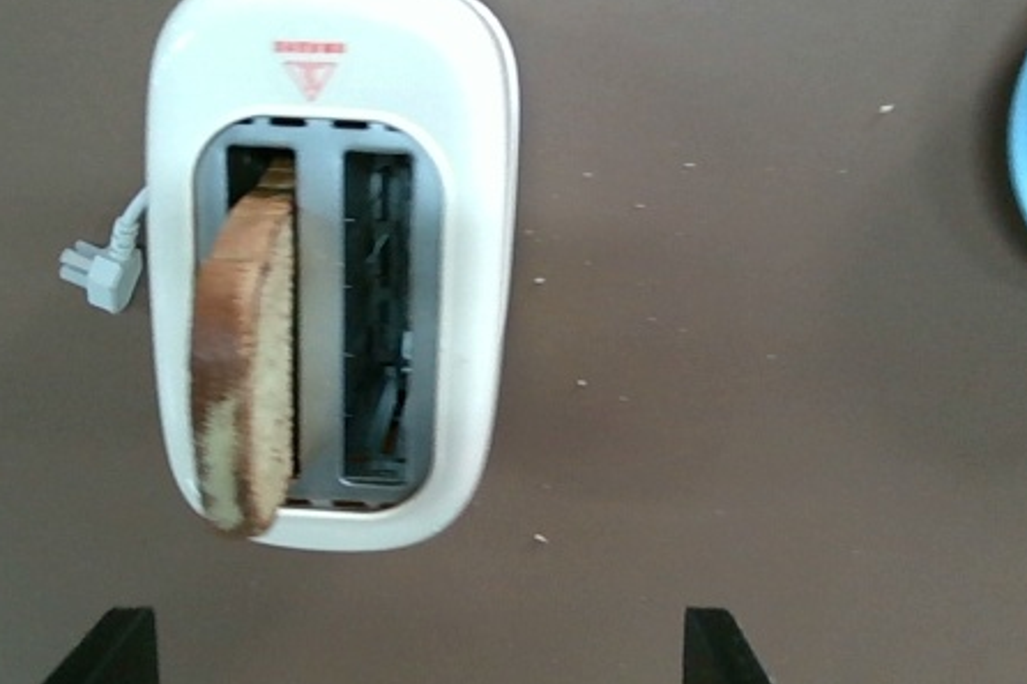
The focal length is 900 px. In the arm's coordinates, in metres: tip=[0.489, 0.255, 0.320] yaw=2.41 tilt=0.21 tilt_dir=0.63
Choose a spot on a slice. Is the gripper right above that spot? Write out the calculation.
Slice: pixel (245, 279)
Spot straight below the gripper: (471, 324)
Offset right in the image ≈ -0.064 m
Offset up in the image ≈ 0.034 m
Image right, in the arm's axes = (cos(yaw), sin(yaw)) = (cos(2.41), sin(2.41)) = (-0.744, 0.668)
Image up, in the arm's axes = (-sin(yaw), cos(yaw)) = (-0.668, -0.744)
Move = offset right × image right + offset up × image up = -0.064 × (-0.744, 0.668) + 0.034 × (-0.668, -0.744) = (0.025, -0.068) m
New position = tip + move = (0.489, 0.255) + (0.025, -0.068) = (0.514, 0.187) m
Length of the move = √(0.025² + (-0.068)²) = 0.072 m
Lined up (within 0.02 m)? 0.072 ≥ 0.02, so no
